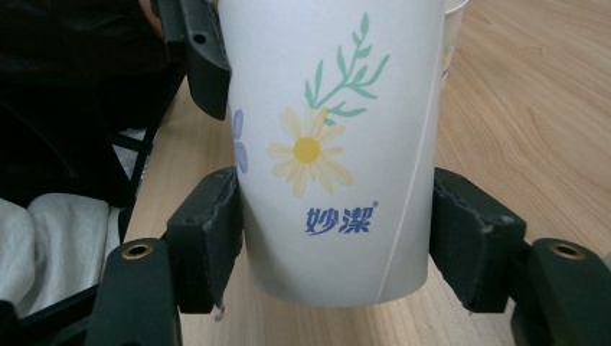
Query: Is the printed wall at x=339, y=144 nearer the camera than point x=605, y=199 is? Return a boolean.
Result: True
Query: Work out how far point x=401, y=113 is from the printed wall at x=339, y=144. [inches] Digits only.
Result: 0.6
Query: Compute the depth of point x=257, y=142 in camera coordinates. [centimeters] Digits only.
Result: 7.2
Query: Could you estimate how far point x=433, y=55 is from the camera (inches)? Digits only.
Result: 2.7
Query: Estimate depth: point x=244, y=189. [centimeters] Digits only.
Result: 8.2
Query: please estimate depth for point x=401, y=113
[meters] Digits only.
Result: 0.066
